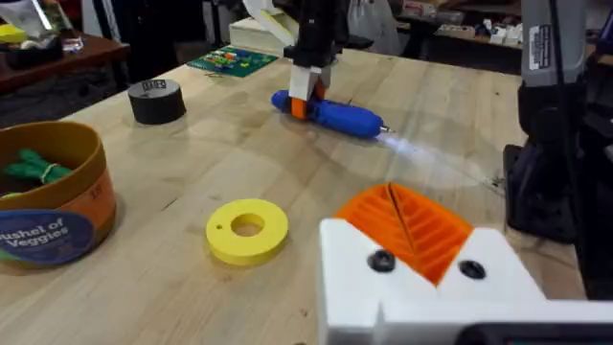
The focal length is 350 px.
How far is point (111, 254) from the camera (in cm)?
36.2
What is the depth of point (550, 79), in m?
0.370
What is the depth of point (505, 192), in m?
0.463
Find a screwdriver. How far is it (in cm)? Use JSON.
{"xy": [348, 119], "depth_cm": 55.5}
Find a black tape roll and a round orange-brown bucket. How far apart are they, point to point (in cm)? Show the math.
Black tape roll: at (156, 97), depth ≈ 57.2 cm
Round orange-brown bucket: at (58, 215), depth ≈ 31.1 cm
Difference across the image ≈ 16.6 cm
Depth difference = 57.2 - 31.1 = 26.1 cm
Distance = √(difference across the image² + depth difference²) = √(16.6² + 26.1²) = 30.9 cm
